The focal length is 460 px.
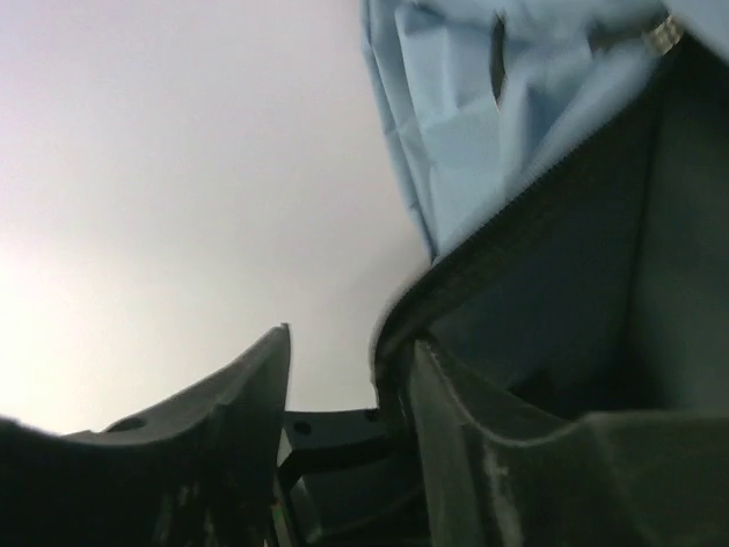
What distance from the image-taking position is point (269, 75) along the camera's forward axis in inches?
22.76

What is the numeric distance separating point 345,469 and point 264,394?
7.6cm

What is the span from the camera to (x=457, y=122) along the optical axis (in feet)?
0.91

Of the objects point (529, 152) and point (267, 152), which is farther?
point (267, 152)

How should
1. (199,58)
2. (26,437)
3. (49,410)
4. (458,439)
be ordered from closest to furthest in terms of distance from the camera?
(26,437)
(458,439)
(199,58)
(49,410)

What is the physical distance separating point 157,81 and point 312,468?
54.8 centimetres

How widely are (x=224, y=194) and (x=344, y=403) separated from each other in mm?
384

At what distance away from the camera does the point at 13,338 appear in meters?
0.61

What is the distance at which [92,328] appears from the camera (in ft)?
2.07

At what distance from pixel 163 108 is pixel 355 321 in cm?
39.3

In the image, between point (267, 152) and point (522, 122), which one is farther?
point (267, 152)

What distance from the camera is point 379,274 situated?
0.69m

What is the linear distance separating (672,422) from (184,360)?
2.339 feet

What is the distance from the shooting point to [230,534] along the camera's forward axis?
8.4cm

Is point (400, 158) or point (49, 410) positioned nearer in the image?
point (400, 158)

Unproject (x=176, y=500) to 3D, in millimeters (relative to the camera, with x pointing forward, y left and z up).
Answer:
(62, 26, -31)

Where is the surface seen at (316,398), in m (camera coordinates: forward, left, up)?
(0.737, 0.077, -0.203)

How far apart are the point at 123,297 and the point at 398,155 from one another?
17.49 inches

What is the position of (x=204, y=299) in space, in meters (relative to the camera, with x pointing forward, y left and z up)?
(0.651, 0.229, -0.037)

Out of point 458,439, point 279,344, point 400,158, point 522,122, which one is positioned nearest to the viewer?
point 458,439

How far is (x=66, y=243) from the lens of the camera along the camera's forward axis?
0.59 metres

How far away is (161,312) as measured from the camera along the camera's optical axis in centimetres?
64.4

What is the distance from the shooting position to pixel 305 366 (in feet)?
2.35
